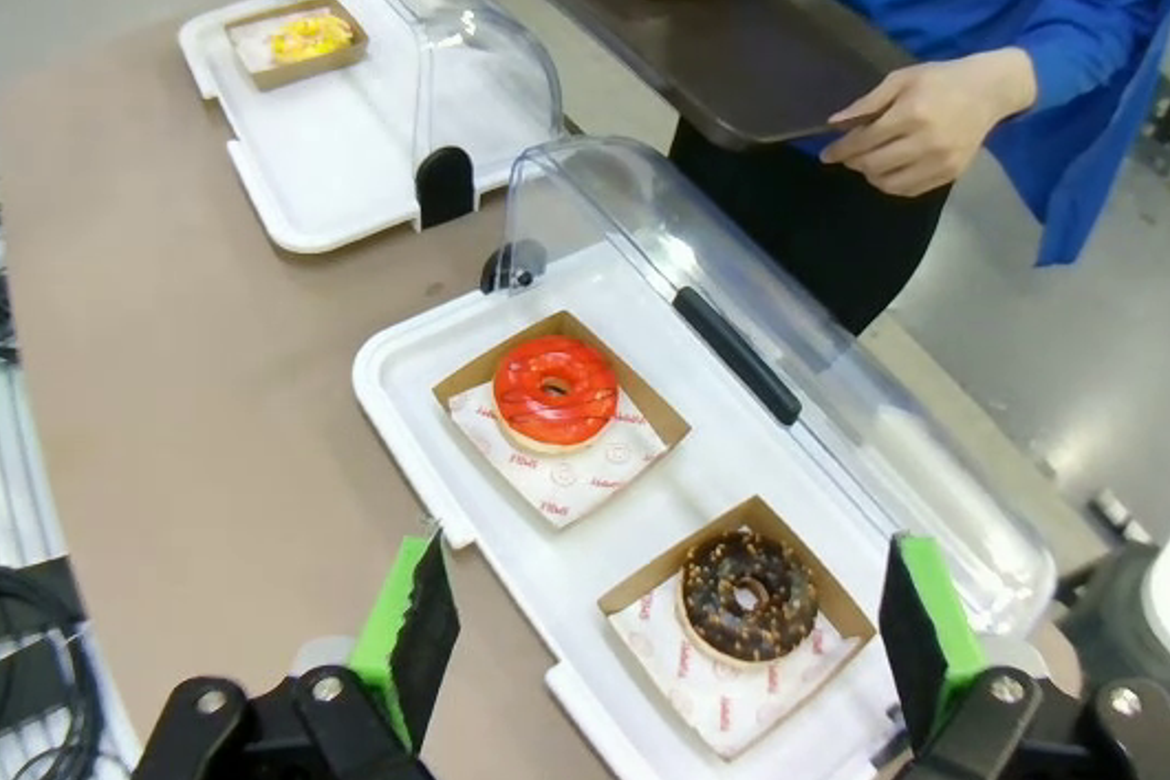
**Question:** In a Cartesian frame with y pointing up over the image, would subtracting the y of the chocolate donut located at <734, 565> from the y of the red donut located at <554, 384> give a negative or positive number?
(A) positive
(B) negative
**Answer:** A

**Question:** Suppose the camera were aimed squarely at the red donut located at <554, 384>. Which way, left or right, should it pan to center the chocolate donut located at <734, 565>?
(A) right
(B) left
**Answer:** A

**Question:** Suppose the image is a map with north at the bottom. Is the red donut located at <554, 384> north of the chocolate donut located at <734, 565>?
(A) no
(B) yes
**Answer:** A

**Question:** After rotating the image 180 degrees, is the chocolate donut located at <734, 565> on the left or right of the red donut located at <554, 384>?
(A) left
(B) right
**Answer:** A

